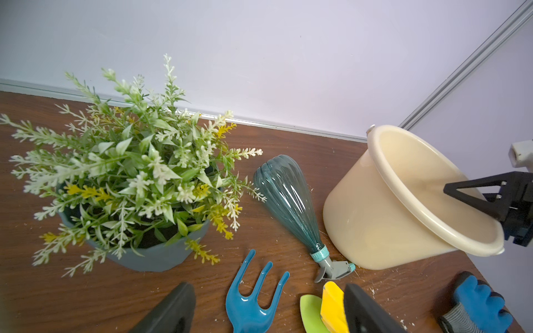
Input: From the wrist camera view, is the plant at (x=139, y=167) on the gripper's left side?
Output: Yes
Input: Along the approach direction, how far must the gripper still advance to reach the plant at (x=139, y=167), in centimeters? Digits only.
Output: 5.3
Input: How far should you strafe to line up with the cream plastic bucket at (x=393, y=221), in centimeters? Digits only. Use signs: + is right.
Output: +16.9
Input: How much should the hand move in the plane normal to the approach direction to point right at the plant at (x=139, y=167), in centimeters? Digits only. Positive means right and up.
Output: [-8.5, +3.8]
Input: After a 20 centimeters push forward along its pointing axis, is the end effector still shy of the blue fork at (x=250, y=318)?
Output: No
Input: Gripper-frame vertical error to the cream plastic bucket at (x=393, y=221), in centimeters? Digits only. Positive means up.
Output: -7.2
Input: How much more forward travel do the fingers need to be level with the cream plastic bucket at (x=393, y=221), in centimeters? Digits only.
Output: 13.6
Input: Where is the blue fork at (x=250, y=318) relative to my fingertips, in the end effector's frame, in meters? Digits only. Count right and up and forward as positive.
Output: [-0.021, -0.180, +0.082]
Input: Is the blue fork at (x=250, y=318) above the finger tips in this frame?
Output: No
